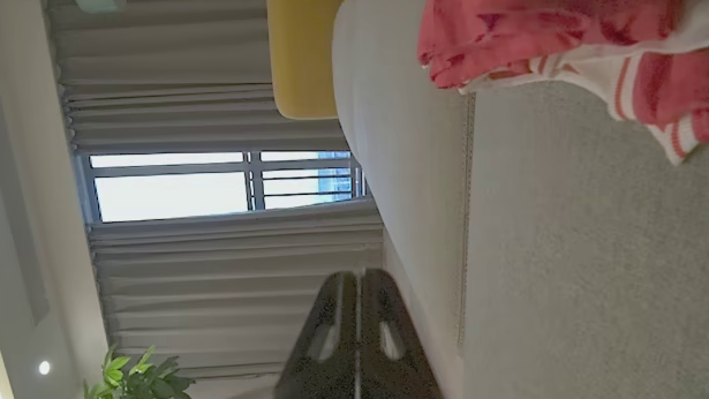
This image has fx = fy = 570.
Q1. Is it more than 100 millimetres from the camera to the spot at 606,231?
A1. Yes

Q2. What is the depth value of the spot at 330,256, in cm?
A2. 400.9 centimetres

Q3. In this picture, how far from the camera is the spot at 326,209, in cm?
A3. 393.2 centimetres

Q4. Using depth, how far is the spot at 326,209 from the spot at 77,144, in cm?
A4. 167.7 centimetres

